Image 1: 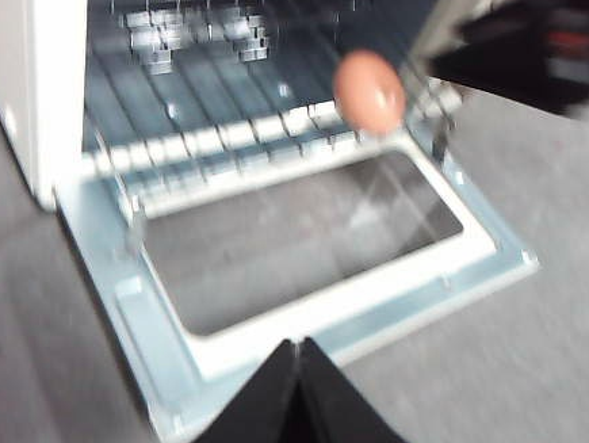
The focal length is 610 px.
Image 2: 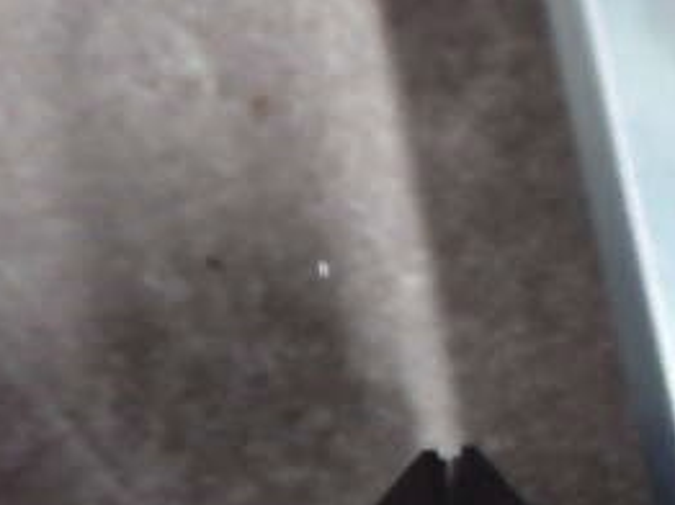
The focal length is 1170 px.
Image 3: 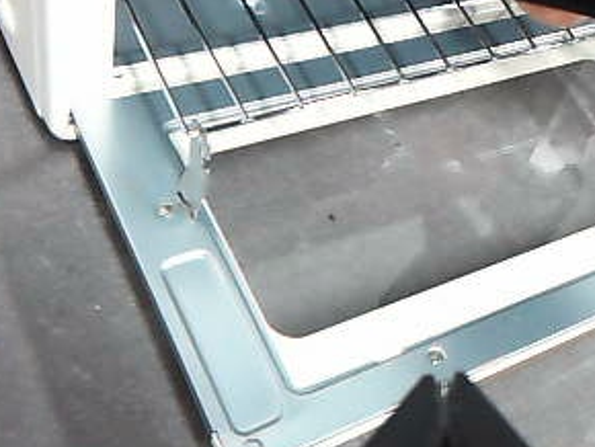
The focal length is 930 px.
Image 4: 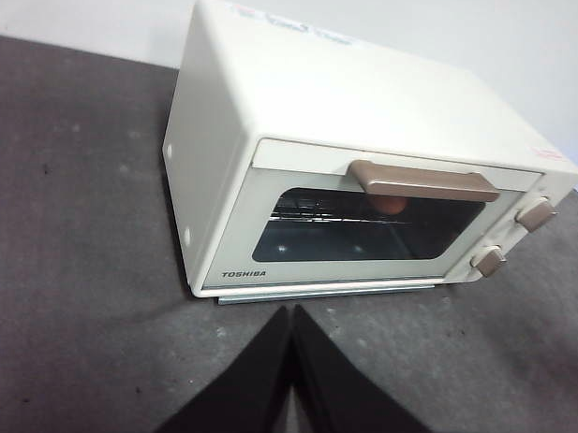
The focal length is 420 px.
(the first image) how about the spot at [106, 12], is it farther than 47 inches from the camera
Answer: no
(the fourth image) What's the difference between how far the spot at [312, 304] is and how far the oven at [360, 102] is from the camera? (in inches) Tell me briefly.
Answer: by 4.2 inches
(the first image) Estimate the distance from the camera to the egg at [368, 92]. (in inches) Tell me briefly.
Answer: Approximately 16.1 inches.
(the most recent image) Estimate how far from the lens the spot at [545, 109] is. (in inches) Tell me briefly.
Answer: About 35.4 inches from the camera.
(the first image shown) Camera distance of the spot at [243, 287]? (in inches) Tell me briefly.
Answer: Roughly 16.1 inches.
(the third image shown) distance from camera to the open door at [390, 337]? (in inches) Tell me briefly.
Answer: The depth is 15.3 inches.
